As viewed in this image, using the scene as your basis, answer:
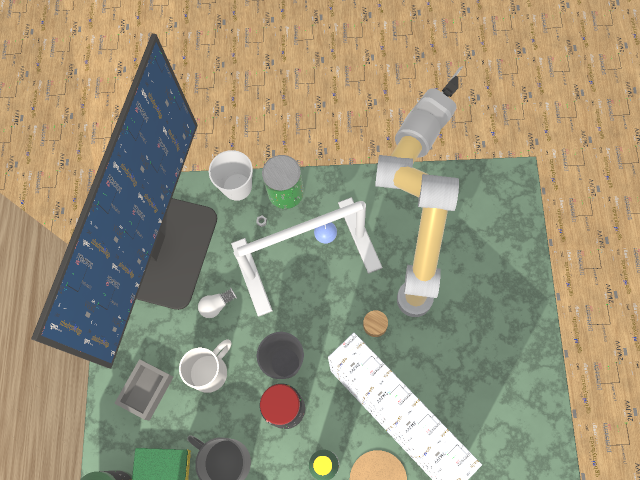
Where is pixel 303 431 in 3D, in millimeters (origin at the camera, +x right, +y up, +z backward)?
(-31, -355, -1260)

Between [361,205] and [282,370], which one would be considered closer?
[361,205]

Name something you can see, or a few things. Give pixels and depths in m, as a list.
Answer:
- jar [282,406]: 1.155 m
- cylinder [375,323]: 1.289 m

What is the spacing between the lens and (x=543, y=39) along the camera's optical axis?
2510 mm

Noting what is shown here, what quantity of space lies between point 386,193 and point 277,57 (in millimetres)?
1310

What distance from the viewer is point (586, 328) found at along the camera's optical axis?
218.0cm

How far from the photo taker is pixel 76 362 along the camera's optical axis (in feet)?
6.368

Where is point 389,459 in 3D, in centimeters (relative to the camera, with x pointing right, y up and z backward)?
(12.6, -39.9, -123.5)

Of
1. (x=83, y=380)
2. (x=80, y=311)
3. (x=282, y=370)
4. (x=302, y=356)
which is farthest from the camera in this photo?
(x=83, y=380)

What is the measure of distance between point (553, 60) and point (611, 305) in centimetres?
91.6

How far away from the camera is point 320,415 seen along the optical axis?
126.7 cm

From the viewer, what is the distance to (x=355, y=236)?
1359 mm

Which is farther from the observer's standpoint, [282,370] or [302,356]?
[282,370]

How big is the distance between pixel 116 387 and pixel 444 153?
1.486m

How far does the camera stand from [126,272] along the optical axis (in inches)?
47.15

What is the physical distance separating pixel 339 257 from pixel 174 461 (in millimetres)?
491

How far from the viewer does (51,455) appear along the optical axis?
5.754ft

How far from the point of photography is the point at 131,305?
49.57 inches
